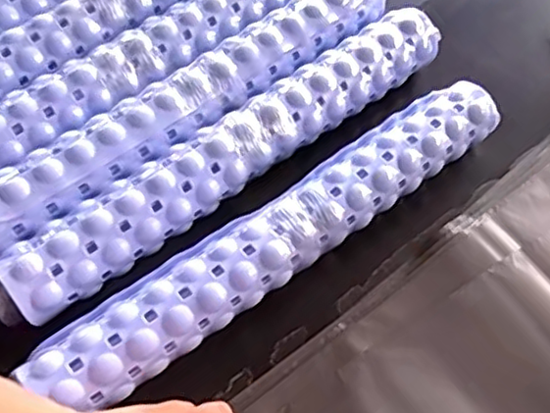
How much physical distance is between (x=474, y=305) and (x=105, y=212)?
1.007 feet

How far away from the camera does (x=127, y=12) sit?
0.646 metres

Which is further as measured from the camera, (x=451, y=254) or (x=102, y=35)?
(x=102, y=35)

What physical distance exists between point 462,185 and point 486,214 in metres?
0.039

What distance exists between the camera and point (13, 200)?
0.525 m

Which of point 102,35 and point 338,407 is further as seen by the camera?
point 102,35

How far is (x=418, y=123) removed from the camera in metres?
0.588

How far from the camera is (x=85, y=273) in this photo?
1.696 ft

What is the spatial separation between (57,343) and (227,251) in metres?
0.140

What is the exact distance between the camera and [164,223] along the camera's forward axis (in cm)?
54.2

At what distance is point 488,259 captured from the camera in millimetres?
563

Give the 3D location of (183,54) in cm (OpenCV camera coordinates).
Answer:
(-8.6, -14.3, 63.0)

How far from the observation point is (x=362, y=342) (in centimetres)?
52.9

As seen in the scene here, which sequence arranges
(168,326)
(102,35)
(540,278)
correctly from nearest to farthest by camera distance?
1. (168,326)
2. (540,278)
3. (102,35)

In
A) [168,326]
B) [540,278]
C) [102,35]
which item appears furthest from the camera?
[102,35]

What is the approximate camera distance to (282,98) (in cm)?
58.9

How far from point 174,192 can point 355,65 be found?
0.687ft

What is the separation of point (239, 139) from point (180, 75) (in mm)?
90

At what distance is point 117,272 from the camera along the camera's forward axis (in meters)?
0.533

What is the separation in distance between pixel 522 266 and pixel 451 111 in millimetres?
149

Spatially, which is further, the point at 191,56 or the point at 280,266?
the point at 191,56

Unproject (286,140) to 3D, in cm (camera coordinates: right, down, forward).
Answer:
(1.1, -5.8, 59.1)

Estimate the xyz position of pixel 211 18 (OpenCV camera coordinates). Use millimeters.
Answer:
(-60, -179, 635)
